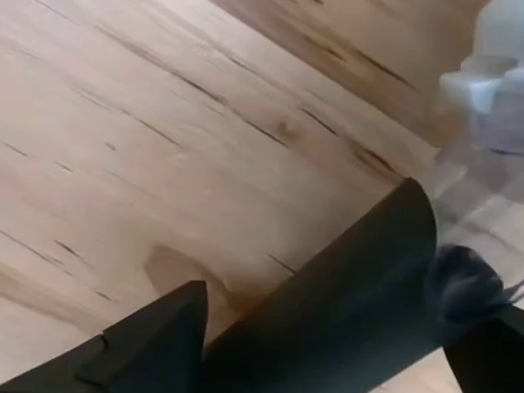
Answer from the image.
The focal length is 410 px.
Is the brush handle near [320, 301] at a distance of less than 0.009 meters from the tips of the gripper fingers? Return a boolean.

false

